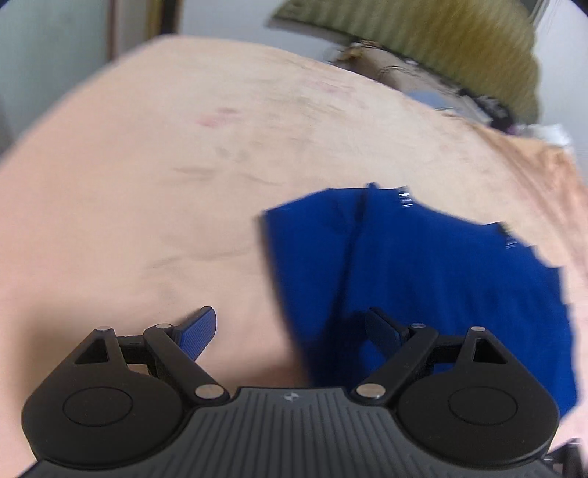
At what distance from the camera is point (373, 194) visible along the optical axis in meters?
0.243

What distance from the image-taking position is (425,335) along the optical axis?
0.282 ft

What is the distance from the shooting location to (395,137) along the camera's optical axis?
345 millimetres

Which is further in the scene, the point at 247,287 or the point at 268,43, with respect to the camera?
the point at 268,43

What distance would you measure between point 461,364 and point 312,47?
4.495 ft

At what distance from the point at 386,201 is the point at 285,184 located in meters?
0.096

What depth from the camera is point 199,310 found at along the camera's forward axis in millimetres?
138

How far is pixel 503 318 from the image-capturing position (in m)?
0.203

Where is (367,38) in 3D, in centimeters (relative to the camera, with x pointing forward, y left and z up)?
(98.0, -36.1, 96.8)

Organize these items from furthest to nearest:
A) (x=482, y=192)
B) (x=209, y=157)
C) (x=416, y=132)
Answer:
1. (x=416, y=132)
2. (x=482, y=192)
3. (x=209, y=157)

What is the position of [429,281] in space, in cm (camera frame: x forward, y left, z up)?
(19.8, -11.1, -2.8)

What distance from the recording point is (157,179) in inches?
7.55

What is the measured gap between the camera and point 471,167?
38.7cm

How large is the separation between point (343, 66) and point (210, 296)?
3.996 ft

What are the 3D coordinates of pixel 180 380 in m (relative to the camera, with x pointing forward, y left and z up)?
(0.062, 0.029, -0.036)

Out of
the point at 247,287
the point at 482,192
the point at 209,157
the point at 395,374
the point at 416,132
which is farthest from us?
the point at 416,132

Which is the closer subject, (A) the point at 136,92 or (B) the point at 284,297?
(B) the point at 284,297

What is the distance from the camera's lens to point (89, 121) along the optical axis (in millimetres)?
209

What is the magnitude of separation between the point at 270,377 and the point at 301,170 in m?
0.175

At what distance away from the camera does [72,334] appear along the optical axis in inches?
4.51

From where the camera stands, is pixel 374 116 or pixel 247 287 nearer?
pixel 247 287

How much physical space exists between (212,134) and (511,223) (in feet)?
1.439

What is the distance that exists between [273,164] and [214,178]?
56mm
